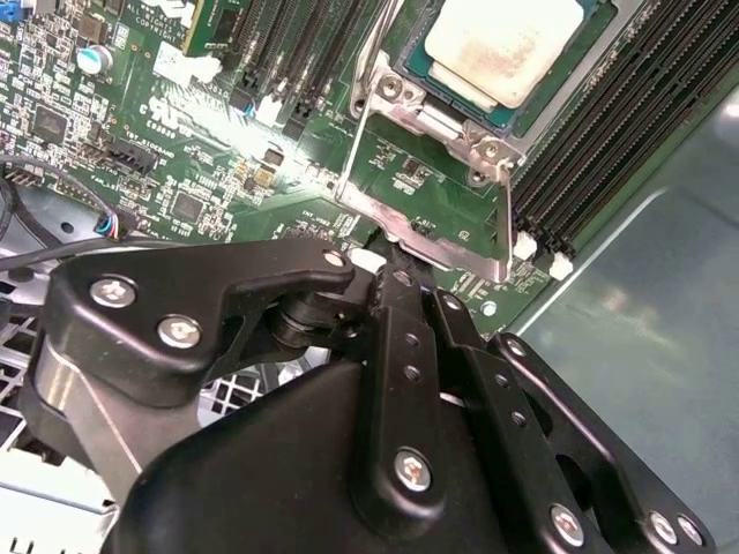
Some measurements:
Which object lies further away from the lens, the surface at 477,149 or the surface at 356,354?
surface at 477,149

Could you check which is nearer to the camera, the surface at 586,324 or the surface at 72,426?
surface at 72,426

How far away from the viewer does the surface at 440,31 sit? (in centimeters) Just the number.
15.3

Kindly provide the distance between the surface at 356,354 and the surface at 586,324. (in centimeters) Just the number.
13.3

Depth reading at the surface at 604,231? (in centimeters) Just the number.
20.2

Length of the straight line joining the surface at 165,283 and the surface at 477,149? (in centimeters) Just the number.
13.6

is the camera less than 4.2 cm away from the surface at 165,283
No.

